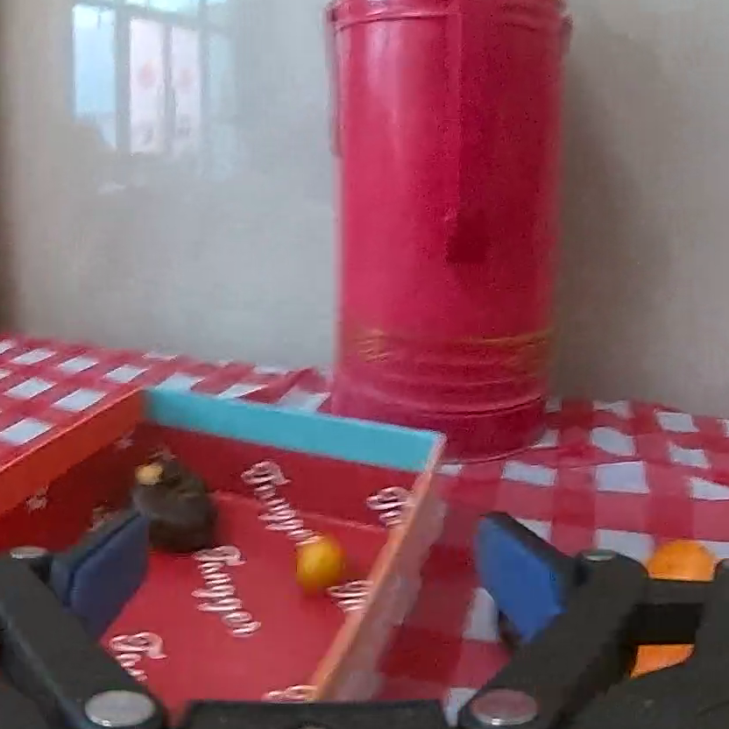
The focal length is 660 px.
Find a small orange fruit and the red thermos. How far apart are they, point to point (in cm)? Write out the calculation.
Small orange fruit: pixel (317, 562), depth ≈ 26.5 cm
Red thermos: pixel (444, 167), depth ≈ 32.7 cm
Difference across the image ≈ 19.8 cm
Depth difference = 32.7 − 26.5 = 6.2 cm
Distance = √(difference across the image² + depth difference²) = √(19.8² + 6.2²) = 20.7 cm
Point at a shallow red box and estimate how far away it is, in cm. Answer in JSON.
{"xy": [245, 426], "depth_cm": 32.8}
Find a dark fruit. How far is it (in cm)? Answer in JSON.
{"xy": [173, 505], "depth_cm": 29.4}
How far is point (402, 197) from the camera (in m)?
0.346
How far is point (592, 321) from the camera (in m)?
0.471
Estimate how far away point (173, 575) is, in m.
0.278
